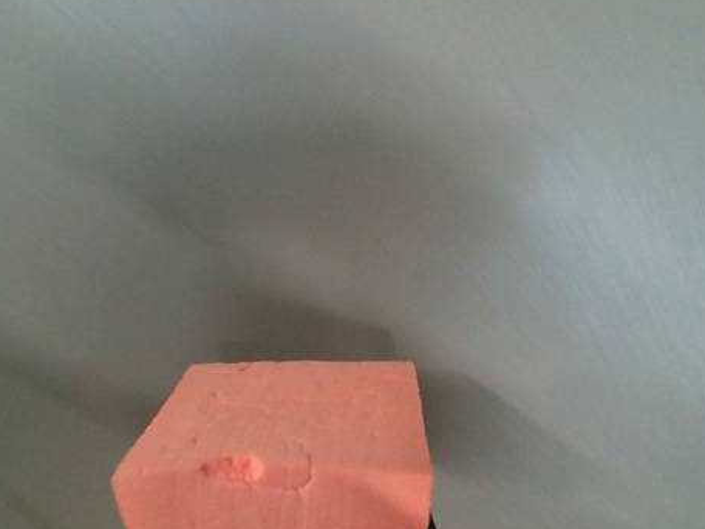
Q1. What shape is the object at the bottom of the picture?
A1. It is a boxy block with flat faces and straight edges.

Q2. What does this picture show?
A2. It shows a salmon-orange block with a few dents in it, in front of a plain grey surface.

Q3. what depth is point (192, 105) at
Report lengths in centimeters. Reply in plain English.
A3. Roughly 19.2 centimeters from the viewpoint.

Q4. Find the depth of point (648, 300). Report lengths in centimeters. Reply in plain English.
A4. Depth: 17.9 centimeters.

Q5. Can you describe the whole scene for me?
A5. A coral-coloured block with nicks and dents sits at the bottom of the view, partly cut off by the edge of the picture. Behind it is a smooth grey surface with a faint sheen and soft, dark shadows. Nothing else stands out in the scene.

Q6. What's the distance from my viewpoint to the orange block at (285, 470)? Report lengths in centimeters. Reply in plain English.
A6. It's 10.9 centimeters away.

